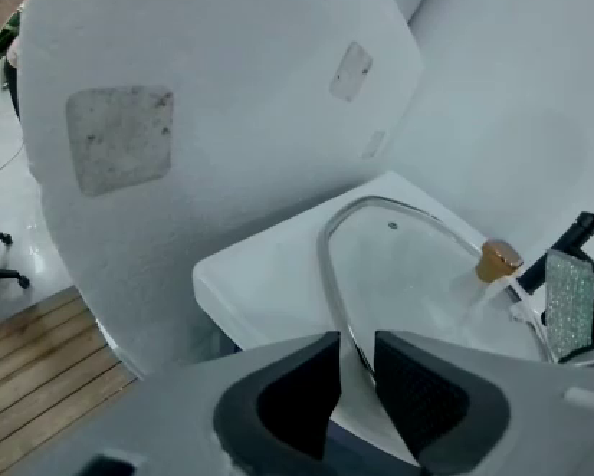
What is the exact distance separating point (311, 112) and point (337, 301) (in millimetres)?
173

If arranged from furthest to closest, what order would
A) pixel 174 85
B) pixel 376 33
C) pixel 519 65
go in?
1. pixel 519 65
2. pixel 376 33
3. pixel 174 85

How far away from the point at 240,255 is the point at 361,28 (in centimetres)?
22.8

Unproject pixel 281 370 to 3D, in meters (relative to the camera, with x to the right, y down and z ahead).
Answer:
(-0.007, 0.047, 0.074)

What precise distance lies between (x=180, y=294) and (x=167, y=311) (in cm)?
2.2

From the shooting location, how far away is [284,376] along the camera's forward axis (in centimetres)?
7.0

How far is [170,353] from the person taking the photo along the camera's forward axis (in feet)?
0.749

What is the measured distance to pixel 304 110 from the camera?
186 millimetres

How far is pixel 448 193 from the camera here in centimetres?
37.2

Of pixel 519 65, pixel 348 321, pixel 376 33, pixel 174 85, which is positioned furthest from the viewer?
pixel 519 65

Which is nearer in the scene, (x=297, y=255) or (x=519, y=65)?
(x=297, y=255)

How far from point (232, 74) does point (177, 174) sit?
0.241 feet

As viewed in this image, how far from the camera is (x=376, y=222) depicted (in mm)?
232

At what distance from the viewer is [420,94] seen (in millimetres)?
330

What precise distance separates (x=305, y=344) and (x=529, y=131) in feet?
1.627

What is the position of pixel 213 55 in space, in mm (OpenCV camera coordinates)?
(-54, -102, 104)

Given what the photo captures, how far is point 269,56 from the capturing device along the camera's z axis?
0.126m

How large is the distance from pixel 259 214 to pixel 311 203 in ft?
0.326

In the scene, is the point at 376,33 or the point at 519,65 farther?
the point at 519,65

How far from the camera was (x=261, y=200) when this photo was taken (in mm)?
225

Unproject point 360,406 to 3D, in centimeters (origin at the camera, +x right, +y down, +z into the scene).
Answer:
(3.1, 10.0, 10.6)

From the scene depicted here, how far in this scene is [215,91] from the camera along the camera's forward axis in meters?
0.121

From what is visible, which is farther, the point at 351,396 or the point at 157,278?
the point at 157,278
